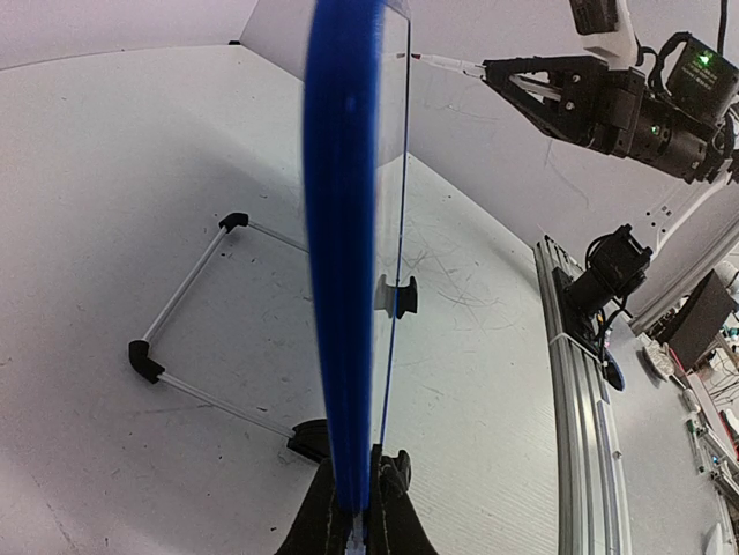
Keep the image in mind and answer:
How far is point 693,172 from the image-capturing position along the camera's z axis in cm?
25.2

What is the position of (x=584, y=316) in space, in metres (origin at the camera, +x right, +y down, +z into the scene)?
(0.347, 0.071, 0.537)

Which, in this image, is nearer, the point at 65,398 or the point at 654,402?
the point at 65,398

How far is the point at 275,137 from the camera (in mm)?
459

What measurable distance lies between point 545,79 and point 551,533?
353 millimetres

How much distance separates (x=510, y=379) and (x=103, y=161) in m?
0.43

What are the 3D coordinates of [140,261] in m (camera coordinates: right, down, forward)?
(-0.146, -0.006, 0.235)

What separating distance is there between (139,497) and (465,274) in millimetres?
409

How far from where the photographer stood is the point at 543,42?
55.5 centimetres

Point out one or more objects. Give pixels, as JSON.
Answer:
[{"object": "black-cornered wire stand", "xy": [189, 312]}]

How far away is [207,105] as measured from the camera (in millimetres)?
431

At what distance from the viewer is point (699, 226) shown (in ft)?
1.92

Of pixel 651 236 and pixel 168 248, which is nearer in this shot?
pixel 168 248

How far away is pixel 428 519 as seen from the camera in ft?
0.69

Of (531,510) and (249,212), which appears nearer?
(531,510)

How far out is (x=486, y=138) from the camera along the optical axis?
0.67 meters

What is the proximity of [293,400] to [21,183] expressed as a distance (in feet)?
0.84

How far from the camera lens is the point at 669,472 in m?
0.40
